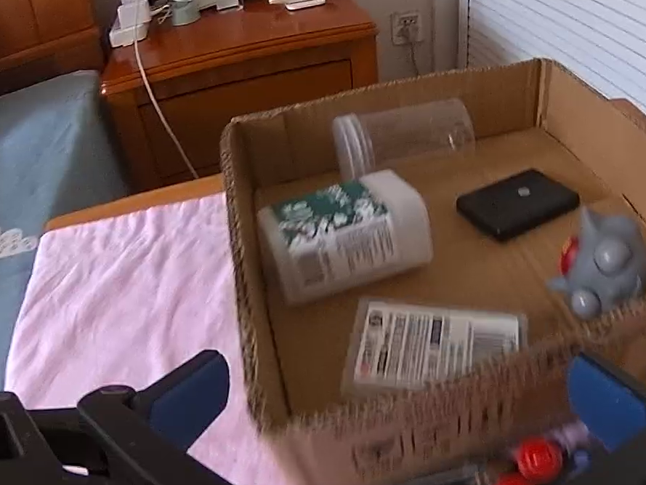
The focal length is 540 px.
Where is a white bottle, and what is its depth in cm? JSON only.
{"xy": [330, 240], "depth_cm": 26.8}
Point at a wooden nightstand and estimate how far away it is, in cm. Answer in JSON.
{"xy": [261, 56], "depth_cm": 83.7}
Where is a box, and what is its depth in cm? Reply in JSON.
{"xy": [533, 112], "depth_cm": 43.0}
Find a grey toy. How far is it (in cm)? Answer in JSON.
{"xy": [605, 266], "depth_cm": 24.1}
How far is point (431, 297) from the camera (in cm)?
29.5
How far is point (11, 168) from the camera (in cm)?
62.3
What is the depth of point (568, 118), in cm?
39.5
